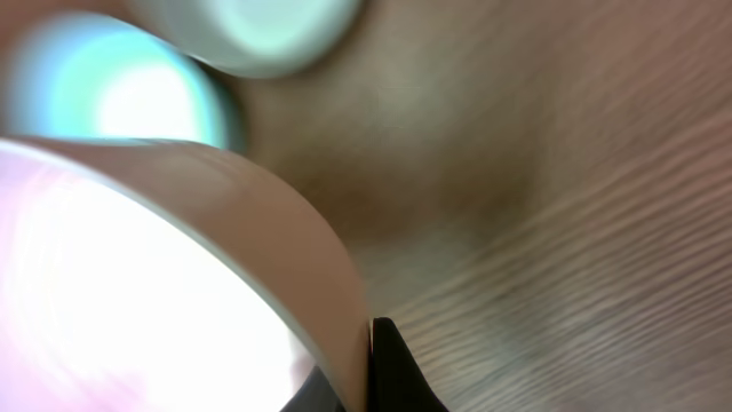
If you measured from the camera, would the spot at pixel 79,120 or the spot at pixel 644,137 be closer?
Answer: the spot at pixel 644,137
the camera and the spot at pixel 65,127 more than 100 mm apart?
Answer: yes
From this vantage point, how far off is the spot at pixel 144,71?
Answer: 249 mm
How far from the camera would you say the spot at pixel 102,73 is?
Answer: 255 mm
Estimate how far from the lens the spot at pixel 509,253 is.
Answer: 228 mm
